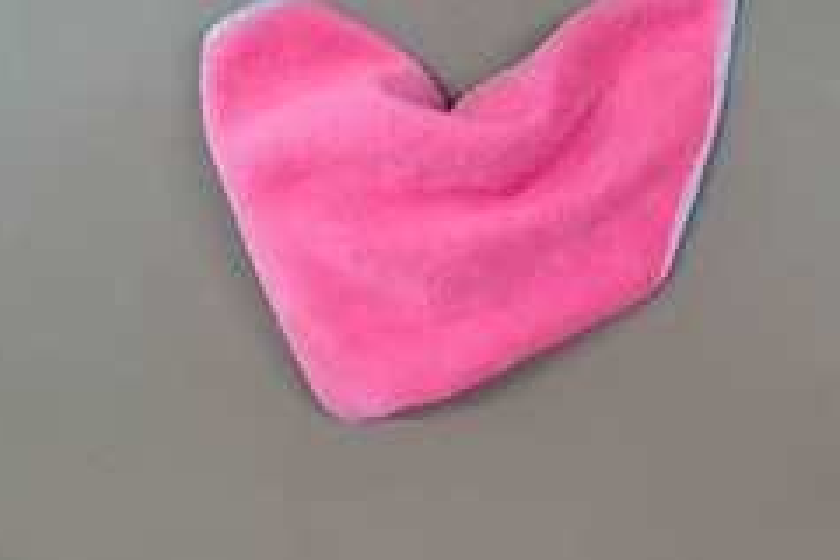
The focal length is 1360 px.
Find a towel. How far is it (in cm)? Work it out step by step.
Pixel: (432, 236)
Edge pixels: (236, 213), (697, 185)
Apparent size = √((697 - 236)² + (213 - 185)²) = 462 px
Real size ≈ 18.5 cm
Distance = focal length · real size / apparent size = 1360 · 18.5 / 462 = 54.5 cm
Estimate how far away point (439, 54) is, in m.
0.54
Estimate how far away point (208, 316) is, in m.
0.57
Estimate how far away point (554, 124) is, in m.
0.53
